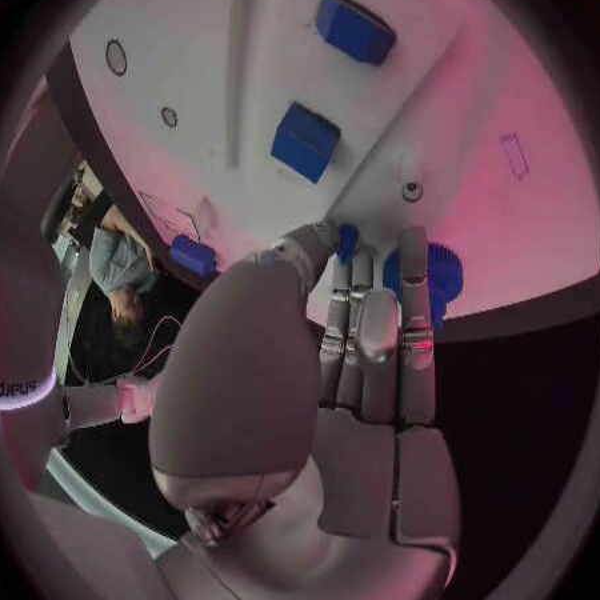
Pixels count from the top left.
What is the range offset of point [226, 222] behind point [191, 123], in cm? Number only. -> 8.5
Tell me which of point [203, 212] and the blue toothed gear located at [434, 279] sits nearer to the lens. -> blue toothed gear located at [434, 279]
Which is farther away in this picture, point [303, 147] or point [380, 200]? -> point [380, 200]
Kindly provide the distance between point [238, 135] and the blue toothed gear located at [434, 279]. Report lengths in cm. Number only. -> 13.4
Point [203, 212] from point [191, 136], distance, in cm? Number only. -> 7.0
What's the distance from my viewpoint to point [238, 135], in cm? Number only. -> 8.0
